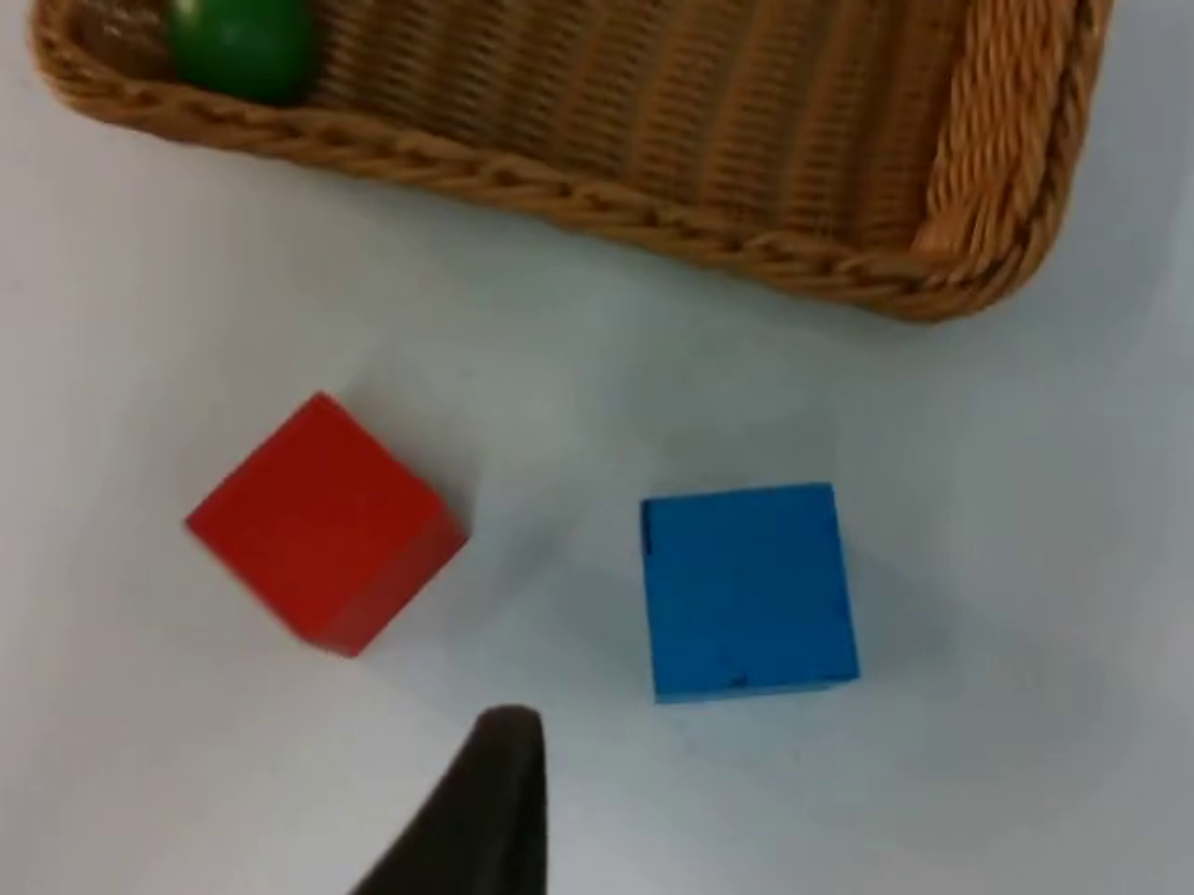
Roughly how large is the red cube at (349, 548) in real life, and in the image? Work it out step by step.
True size ≈ 6.0 cm
Edges: (254, 453), (404, 603)
Size in pixels = √((404 - 254)² + (603 - 453)²) = 212 px
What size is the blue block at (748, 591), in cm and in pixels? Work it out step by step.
True size ≈ 5.0 cm
Edges: (739, 491), (757, 691)
Size in pixels = √((757 - 739)² + (691 - 491)²) = 201 px
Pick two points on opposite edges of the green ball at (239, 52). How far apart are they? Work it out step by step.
True size ≈ 4.1 cm
Edges: (172, 52), (316, 52)
Size in pixels = 316 - 172 = 144 px
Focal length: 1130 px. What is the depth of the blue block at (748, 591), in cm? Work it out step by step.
Distance = focal length × true size / size in pixels = 1130 × 5.0 / 201 = 28.1 cm
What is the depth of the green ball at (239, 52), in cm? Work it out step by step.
Distance = focal length × true size / size in pixels = 1130 × 4.1 / 144 = 32.2 cm
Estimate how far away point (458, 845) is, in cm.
8.6
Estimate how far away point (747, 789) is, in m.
0.31
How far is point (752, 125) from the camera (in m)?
0.35
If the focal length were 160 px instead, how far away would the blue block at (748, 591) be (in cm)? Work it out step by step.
Distance = focal length × true size / size in pixels = 160 × 5.0 / 201 = 4.0 cm
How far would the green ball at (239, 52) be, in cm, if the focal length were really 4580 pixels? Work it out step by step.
Distance = focal length × true size / size in pixels = 4580 × 4.1 / 144 = 130.4 cm
